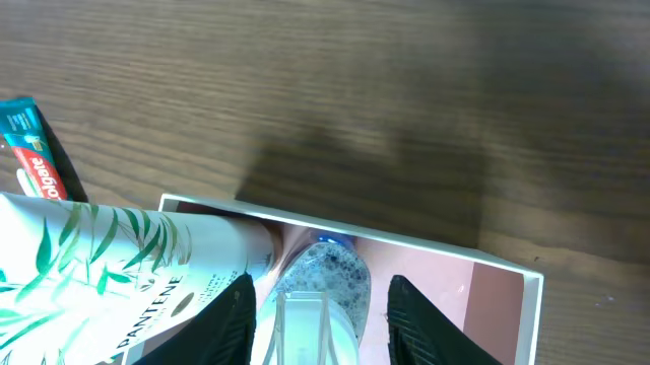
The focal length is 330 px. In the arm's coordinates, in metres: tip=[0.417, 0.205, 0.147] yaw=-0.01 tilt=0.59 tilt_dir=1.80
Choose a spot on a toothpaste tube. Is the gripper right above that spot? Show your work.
Toothpaste tube: at (21, 128)
Spot straight below the gripper: (354, 256)
Offset right in the picture: about -0.288 m
Offset up in the picture: about 0.105 m
Picture right, in the arm's axes = (cos(yaw), sin(yaw)) = (cos(-0.01), sin(-0.01)) = (1.000, -0.010)
Picture up, in the arm's axes = (-sin(yaw), cos(yaw)) = (0.010, 1.000)
Move = offset right * picture right + offset up * picture up = -0.288 * (1.000, -0.010) + 0.105 * (0.010, 1.000) = (-0.287, 0.108) m
Target = tip + move = (0.417, 0.205) + (-0.287, 0.108) = (0.130, 0.313) m
Length of the move = sqrt((-0.287)^2 + 0.108^2) = 0.307 m
Lined up (within 0.02 m)? 0.307 >= 0.02, so no
